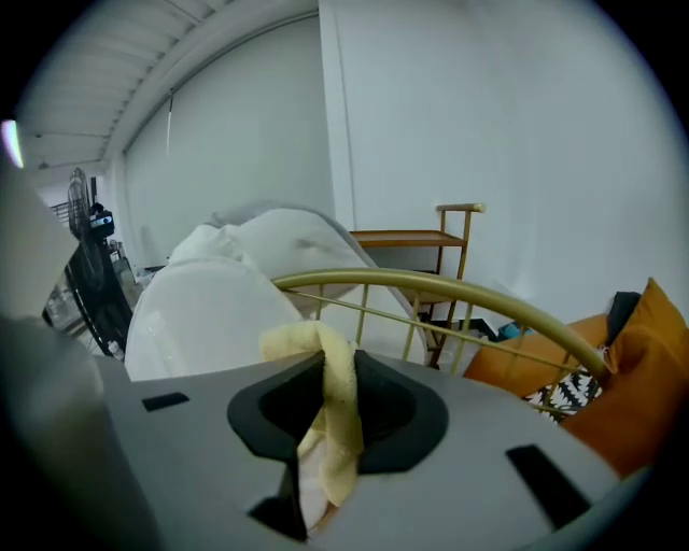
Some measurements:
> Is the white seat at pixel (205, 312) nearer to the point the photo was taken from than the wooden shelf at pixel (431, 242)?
Yes.
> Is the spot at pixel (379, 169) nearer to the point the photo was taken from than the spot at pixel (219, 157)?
Yes.
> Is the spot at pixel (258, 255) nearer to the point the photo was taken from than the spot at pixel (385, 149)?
Yes.
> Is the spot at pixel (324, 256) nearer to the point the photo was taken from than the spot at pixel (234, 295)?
No.
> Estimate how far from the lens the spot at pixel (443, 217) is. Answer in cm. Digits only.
69.0
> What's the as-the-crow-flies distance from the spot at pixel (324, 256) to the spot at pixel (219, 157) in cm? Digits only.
145.9
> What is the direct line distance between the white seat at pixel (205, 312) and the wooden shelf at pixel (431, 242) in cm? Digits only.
60.0
